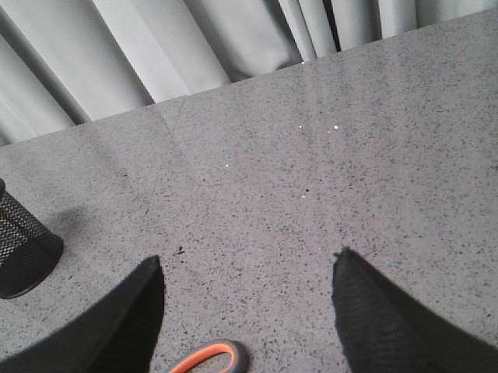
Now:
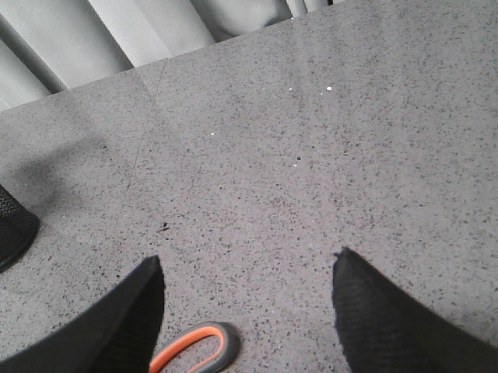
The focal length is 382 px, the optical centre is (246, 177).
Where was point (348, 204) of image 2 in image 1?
[352, 234]
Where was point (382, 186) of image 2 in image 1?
[384, 218]
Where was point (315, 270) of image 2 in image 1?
[321, 294]
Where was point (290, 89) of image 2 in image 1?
[300, 127]
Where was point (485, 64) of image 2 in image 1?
[480, 110]
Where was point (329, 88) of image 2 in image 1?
[336, 127]
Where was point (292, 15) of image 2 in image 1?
[302, 60]
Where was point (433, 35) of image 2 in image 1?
[433, 82]
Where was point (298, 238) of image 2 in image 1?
[305, 264]
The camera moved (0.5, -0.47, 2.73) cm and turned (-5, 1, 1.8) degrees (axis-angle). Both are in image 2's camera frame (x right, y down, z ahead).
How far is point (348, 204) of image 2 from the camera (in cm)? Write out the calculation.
Same point in image 1: (352, 234)
Lens distortion: small
Without the rotation = (352, 234) rotated by (5, -1, -1.8) degrees = (345, 197)
Shift in y = 197 − 204 = -7 px, too small to triangulate
Depth ≈ 29.4 cm
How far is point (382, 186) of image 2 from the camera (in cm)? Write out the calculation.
Same point in image 1: (384, 218)
Lens distortion: small
Without the rotation = (384, 218) rotated by (5, -1, -1.8) degrees = (377, 180)
Shift in y = 180 − 186 = -6 px, too small to triangulate
Depth ≈ 29.3 cm
